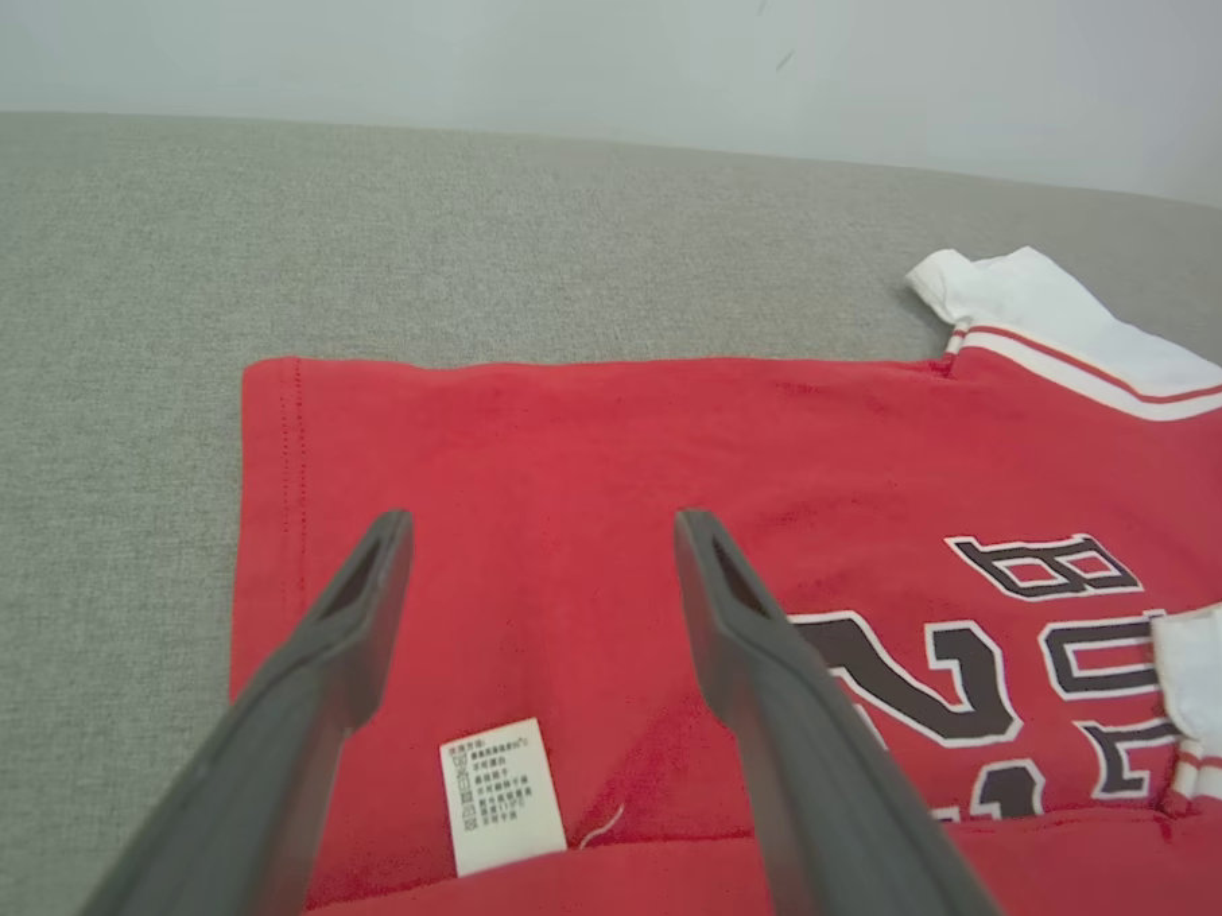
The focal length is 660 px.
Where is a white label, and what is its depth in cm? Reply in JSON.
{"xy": [501, 792], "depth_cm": 15.8}
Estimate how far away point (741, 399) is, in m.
0.239
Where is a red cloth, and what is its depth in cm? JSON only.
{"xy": [620, 453], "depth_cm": 21.8}
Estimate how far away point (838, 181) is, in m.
0.371
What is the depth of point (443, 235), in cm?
28.0
